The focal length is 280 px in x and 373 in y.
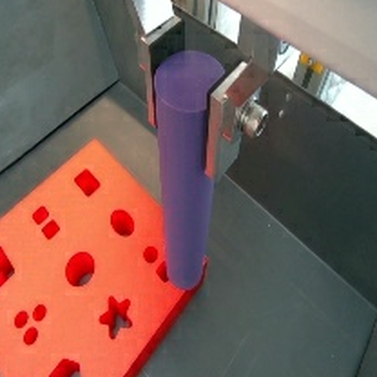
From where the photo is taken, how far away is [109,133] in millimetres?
504

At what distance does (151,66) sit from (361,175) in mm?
291

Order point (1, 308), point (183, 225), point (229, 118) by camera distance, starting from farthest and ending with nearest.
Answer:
1. point (1, 308)
2. point (183, 225)
3. point (229, 118)

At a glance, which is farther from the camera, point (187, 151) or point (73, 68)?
point (73, 68)

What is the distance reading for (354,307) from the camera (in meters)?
0.387

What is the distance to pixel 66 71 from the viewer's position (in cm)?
51.1

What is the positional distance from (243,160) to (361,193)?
15.9cm

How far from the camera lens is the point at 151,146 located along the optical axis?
49.5cm

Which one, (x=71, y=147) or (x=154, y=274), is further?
(x=71, y=147)

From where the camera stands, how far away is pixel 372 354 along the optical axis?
0.347m

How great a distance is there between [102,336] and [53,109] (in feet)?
1.101

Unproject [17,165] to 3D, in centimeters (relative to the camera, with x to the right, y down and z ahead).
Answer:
(-28.8, -2.9, 46.1)

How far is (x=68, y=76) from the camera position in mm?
513

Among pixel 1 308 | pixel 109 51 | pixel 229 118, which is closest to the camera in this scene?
pixel 229 118

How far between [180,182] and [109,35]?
472 millimetres

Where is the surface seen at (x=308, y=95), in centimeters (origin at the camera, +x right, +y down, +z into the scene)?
(14.1, -8.2, 33.7)

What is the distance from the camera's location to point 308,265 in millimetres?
410

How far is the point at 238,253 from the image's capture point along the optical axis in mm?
412

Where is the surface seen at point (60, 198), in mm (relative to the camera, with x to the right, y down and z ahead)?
(-174, 10, 377)

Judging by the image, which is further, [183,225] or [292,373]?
[292,373]

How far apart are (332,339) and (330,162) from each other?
171 millimetres

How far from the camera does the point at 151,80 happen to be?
13.1 centimetres

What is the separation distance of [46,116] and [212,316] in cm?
38.0
